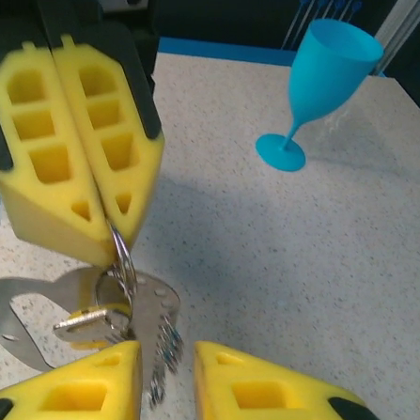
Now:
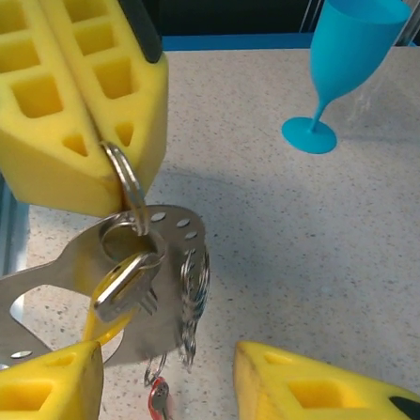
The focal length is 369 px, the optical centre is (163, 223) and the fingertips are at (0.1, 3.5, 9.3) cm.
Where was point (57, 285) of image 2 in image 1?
[47, 296]
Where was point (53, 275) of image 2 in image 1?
[46, 289]
